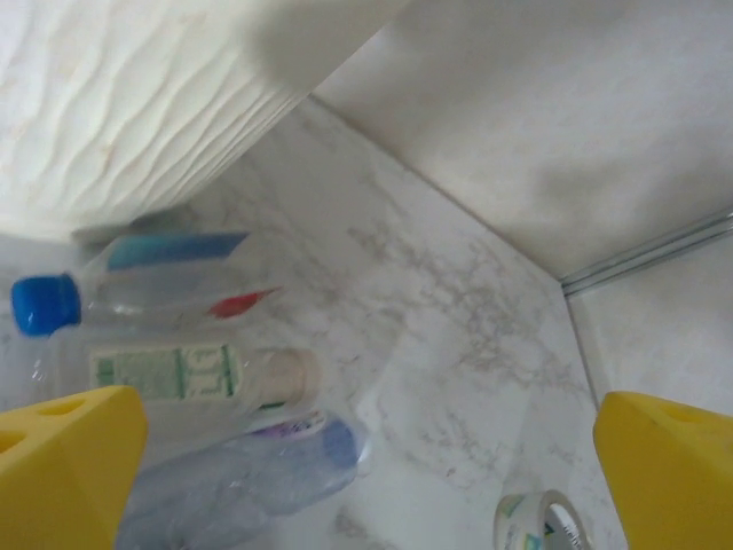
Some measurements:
how much left or right till im lined up with the bin near x=126, y=103
Measure in centimetres.
=> 10 cm left.
how far left or right do the fingers have to go to be in line with the bluish bottle near x=252, y=457
Measure in centimetres.
=> 6 cm left.
Relative to my fingertips, how far to the side is the blue-capped bottle near x=103, y=304? Measure in centimetres.
=> 15 cm left.
sideways offset the green-label bottle near x=194, y=372 vs gripper
Measure in centimetres.
=> 9 cm left.
The green-label bottle near x=194, y=372: still ahead of the fingertips after they advance 20 cm in the direction they face?
=> No.
How far must you still advance to be level with the bin near x=126, y=103? Measure in centimetres.
=> 12 cm.
How much higher or lower than the tool line is the bin near x=126, y=103, as seen by the wrist camera? Measure in centimetres.
=> 4 cm up.
